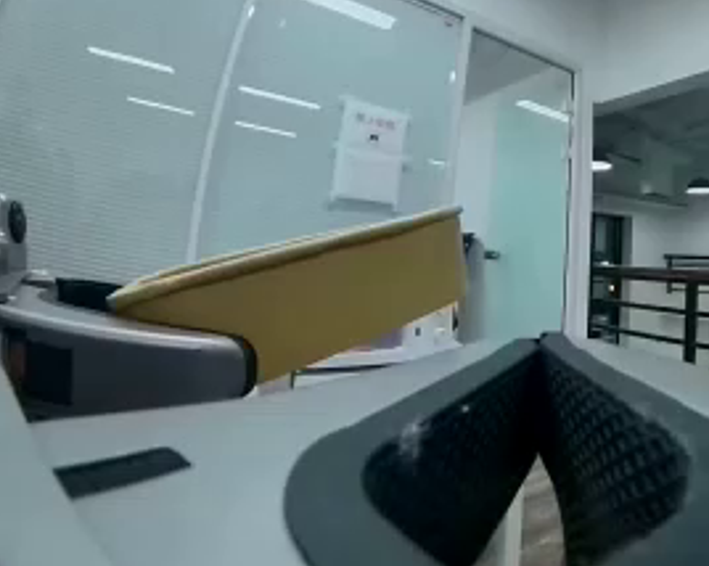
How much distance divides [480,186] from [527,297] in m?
0.76

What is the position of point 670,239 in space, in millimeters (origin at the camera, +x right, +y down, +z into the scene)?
(4546, -359, 4740)

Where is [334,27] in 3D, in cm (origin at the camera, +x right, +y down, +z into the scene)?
(-17.9, -115.1, 171.9)

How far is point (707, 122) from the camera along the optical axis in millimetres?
3636

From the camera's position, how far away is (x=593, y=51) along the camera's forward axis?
82.43 inches

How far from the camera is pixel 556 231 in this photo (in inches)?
90.11

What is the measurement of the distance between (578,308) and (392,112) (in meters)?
1.62

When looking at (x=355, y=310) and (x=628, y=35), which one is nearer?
(x=355, y=310)

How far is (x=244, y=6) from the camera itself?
5.300 ft

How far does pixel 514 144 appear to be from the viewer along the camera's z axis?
2163 millimetres

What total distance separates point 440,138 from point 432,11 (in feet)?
2.34

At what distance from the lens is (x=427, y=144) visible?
6.298 ft

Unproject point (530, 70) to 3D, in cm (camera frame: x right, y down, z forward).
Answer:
(101.7, -130.0, 208.3)

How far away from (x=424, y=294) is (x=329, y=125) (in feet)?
5.76

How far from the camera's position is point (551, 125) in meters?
2.19

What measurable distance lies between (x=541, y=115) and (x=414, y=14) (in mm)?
1036

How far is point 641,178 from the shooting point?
4258 millimetres

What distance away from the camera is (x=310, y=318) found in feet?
0.56

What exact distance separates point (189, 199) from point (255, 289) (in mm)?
1706
